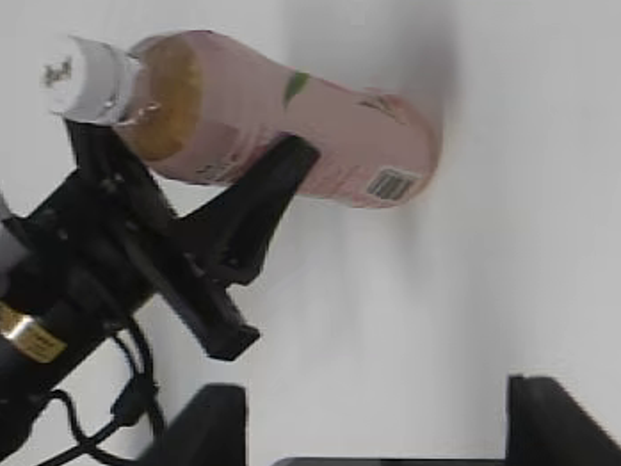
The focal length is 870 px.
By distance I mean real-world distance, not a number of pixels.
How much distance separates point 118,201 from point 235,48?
0.286 feet

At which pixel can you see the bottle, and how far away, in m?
(280,118), 0.386 m

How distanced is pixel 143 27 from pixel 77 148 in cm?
32.7

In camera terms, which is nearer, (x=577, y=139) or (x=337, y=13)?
(x=577, y=139)

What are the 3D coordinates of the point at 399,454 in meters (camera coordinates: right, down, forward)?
(0.051, 0.126, 0.492)

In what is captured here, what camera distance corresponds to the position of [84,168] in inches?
16.11

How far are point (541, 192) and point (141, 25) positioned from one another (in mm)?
410

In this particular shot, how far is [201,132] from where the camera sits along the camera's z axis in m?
0.36

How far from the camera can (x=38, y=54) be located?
0.86m

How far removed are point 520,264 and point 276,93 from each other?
0.15 metres

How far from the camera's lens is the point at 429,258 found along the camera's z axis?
0.48 m

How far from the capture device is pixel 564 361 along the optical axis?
0.41 m

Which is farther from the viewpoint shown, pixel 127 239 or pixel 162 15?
pixel 162 15

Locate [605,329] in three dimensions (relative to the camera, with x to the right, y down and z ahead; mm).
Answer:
(138, 45, 398)

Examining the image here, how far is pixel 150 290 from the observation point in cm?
41.7

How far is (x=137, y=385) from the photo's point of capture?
1.416 ft

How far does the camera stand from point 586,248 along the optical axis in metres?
0.41

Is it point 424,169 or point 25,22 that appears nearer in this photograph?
point 424,169
